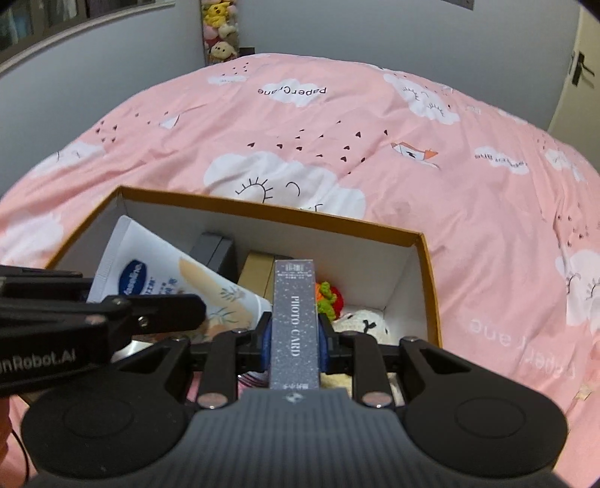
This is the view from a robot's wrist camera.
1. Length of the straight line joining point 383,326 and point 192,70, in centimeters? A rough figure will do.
220 cm
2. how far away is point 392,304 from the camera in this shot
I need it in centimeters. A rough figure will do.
26 cm
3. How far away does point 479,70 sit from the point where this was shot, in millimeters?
1231 mm
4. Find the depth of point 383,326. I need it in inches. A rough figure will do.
9 in
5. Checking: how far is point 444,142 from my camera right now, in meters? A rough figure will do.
0.52 m
